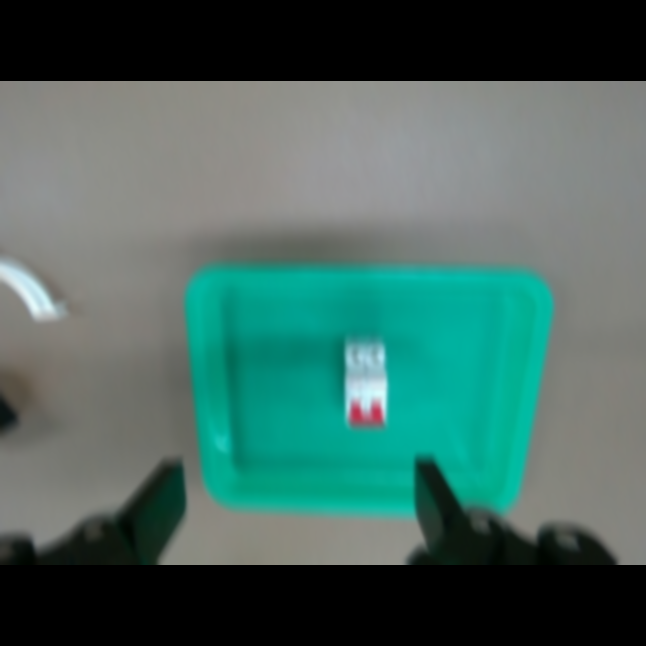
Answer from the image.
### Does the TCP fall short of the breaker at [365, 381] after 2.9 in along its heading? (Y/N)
Y

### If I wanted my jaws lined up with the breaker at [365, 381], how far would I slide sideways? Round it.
2 in to the right

